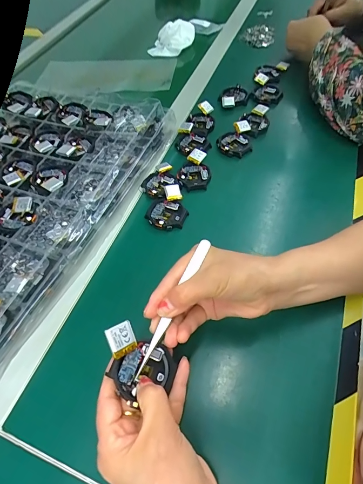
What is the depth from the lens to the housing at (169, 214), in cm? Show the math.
Edges: (145, 214), (188, 214)
Real span across the line of sight ~ 5.9 cm
Span in pixels = 188 - 145 = 43 px
Focal length ~ 300 px
Depth = focal length * real span / span in pixels = 300 * 5.9 / 43 = 41.2 cm
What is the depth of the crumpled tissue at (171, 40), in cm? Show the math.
Edges: (147, 53), (193, 25)
Real span across the line of sight ~ 11.7 cm
Span in pixels = sqrt((193 - 147)**2 + (53 - 25)**2) = 54 px
Depth = focal length * real span / span in pixels = 300 * 11.7 / 54 = 65.0 cm
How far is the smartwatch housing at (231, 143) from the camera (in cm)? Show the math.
Edges: (216, 145), (251, 145)
Real span across the line of sight ~ 5.5 cm
Span in pixels = 251 - 216 = 35 px
Depth = focal length * real span / span in pixels = 300 * 5.5 / 35 = 47.1 cm
